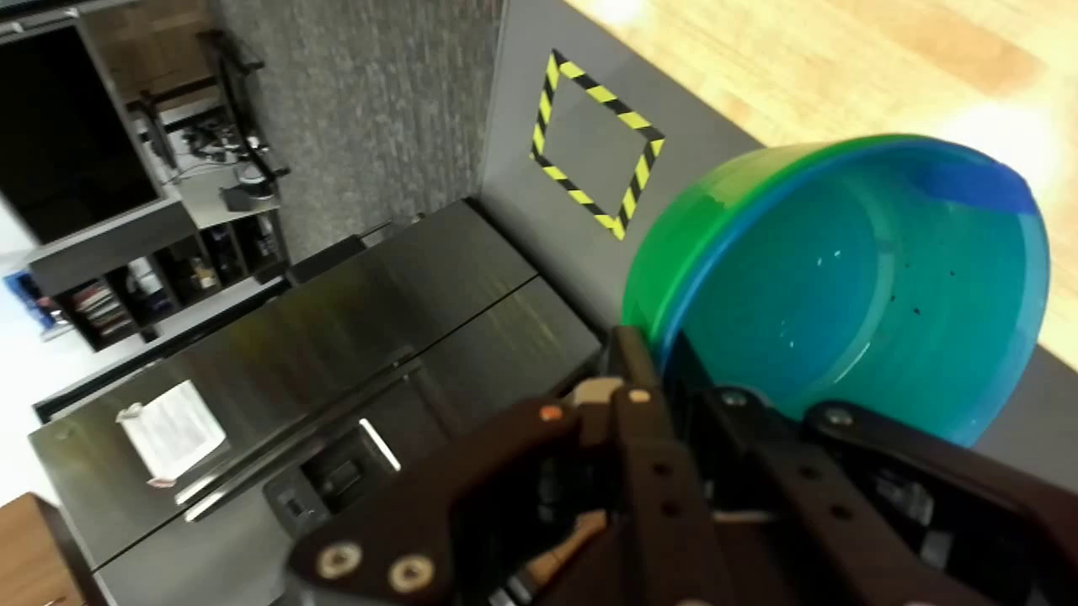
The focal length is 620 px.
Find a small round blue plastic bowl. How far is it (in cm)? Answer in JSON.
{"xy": [838, 286], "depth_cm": 21.7}
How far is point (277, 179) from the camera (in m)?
4.715
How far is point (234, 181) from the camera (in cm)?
458.7
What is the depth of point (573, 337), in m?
2.405
